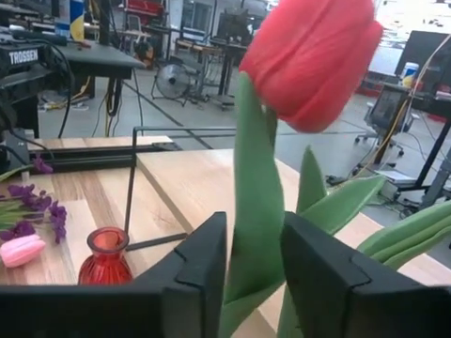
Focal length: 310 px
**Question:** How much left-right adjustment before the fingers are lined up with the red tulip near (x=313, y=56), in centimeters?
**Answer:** 1.4 cm to the right.

